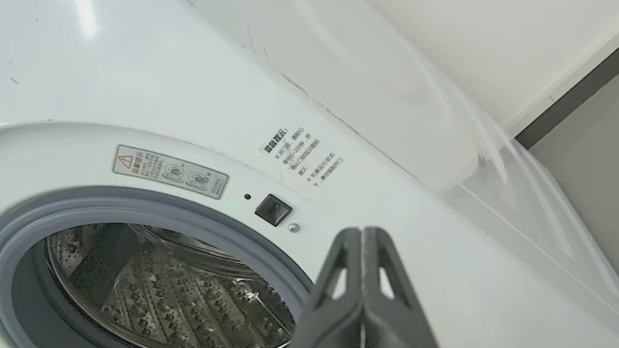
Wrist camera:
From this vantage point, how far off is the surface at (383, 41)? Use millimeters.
Approx. 595 millimeters.
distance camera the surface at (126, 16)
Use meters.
Approx. 0.274 meters.
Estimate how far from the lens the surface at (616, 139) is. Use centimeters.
Approx. 73.0 centimeters.
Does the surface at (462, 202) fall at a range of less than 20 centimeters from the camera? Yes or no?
No.
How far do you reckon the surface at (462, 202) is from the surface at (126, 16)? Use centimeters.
Approx. 25.5 centimeters.
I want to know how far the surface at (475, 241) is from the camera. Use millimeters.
Approx. 329 millimeters.
